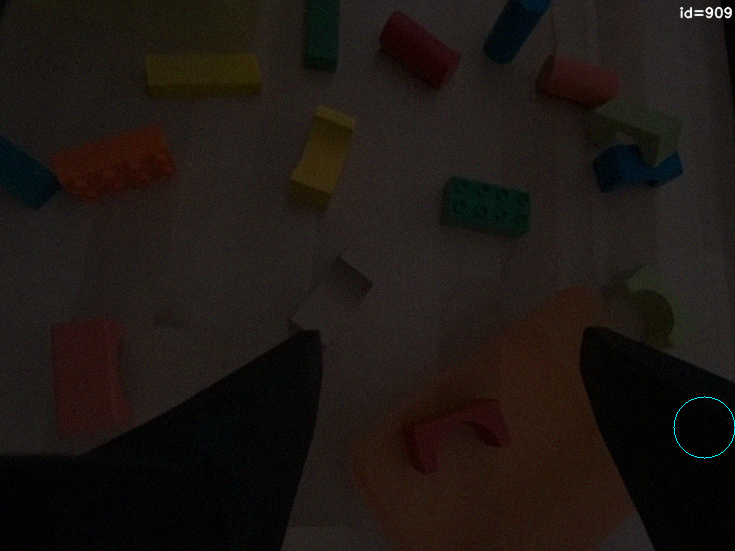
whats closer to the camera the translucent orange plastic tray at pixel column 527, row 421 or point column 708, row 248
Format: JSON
{"result": "translucent orange plastic tray at pixel column 527, row 421"}
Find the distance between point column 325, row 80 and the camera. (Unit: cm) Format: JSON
{"result_cm": 38.5}
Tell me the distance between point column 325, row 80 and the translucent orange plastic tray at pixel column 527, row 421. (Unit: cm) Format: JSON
{"result_cm": 29.7}
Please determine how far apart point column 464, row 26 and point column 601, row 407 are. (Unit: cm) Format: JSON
{"result_cm": 40.7}
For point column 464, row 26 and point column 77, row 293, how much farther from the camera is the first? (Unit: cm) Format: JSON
{"result_cm": 10.0}
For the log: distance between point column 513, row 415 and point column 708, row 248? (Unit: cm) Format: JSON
{"result_cm": 23.7}
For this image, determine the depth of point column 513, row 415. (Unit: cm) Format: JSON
{"result_cm": 34.9}
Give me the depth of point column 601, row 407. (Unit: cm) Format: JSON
{"result_cm": 9.5}
